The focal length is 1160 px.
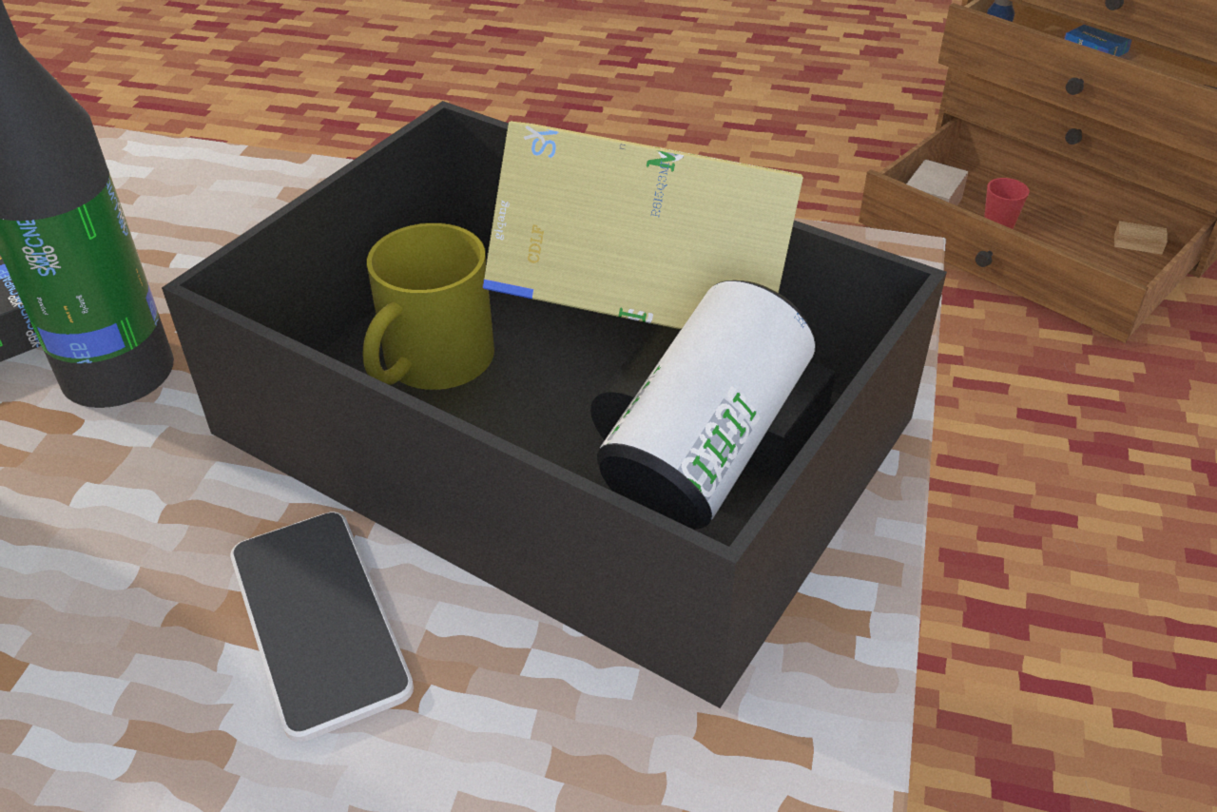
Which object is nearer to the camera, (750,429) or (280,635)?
(750,429)

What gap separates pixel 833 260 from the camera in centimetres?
71.8

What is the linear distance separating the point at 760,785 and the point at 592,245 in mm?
302

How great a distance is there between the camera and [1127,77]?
1824 millimetres

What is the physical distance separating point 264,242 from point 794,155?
1.715 metres

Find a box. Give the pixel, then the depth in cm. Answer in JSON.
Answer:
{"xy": [632, 224], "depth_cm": 65.2}

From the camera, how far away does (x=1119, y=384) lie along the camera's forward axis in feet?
5.912

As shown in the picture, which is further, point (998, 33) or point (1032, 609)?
point (998, 33)

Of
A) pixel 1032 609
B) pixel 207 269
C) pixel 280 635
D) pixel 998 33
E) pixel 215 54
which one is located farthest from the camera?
pixel 215 54

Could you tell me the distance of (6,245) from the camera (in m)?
0.695

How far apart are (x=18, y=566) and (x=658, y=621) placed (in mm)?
382

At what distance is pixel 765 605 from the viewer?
24.02 inches

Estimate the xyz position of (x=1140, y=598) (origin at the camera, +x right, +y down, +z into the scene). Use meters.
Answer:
(0.688, 0.249, 1.505)

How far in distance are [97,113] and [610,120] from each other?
107.3 cm

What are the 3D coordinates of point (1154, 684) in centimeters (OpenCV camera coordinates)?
(66.2, 33.7, 141.2)

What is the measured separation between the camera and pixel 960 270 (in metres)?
2.017

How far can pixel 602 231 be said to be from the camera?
0.656m

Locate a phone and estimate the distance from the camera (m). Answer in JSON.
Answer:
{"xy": [319, 627], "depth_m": 0.640}

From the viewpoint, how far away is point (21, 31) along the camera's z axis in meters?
2.710
